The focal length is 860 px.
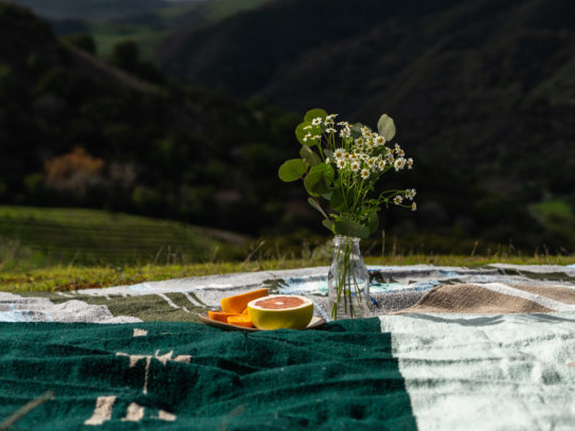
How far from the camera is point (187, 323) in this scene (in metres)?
4.47

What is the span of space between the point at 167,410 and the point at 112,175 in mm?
50627

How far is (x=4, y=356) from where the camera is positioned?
3843mm

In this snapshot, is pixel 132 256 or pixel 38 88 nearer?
pixel 132 256

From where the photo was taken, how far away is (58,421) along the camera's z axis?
3.24 metres

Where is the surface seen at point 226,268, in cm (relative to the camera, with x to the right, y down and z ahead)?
(-54, 46, 755)

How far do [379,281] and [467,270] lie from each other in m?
0.89

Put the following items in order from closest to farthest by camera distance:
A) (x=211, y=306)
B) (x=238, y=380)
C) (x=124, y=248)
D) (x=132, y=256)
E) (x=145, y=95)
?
(x=238, y=380) → (x=211, y=306) → (x=132, y=256) → (x=124, y=248) → (x=145, y=95)

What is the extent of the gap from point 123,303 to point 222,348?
1.85 meters

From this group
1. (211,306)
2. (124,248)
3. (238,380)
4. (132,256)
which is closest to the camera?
(238,380)

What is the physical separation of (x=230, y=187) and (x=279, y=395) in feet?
167

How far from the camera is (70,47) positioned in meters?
65.8

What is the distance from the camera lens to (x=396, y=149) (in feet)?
14.4

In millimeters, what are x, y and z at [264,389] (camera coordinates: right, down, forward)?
(-95, 716, 3550)

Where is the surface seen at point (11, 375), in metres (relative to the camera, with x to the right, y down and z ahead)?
(-1.17, 0.68, 3.69)

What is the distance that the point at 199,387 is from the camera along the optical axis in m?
3.54

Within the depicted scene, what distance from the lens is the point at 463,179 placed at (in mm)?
64912

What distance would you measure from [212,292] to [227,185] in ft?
159

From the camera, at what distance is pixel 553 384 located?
355 centimetres

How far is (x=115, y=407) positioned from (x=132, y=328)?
0.97 meters

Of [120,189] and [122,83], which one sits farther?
[122,83]

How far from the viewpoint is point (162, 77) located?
70821mm
